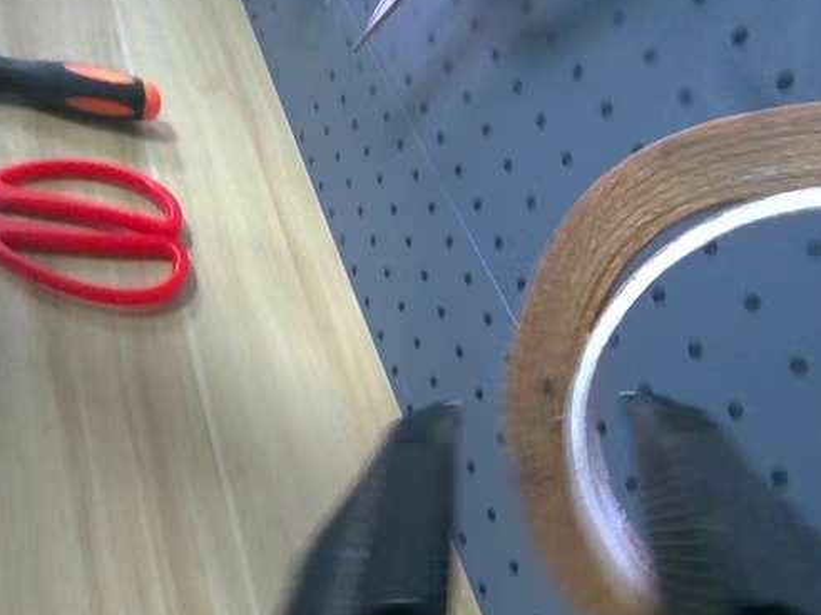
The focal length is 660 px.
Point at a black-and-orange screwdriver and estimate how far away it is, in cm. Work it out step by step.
Position in the image: (59, 82)
Endpoints: (53, 113), (63, 62)
Span in the image = sqrt((63 - 53)**2 + (113 - 62)**2) = 52 px
Actual span ~ 2.5 cm
Distance = focal length * actual span / span in the image = 660 * 2.5 / 52 = 31.7 cm
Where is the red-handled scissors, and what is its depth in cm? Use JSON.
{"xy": [76, 229], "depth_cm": 28.4}
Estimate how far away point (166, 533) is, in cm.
23.6
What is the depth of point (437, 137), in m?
0.336
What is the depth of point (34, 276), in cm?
26.3
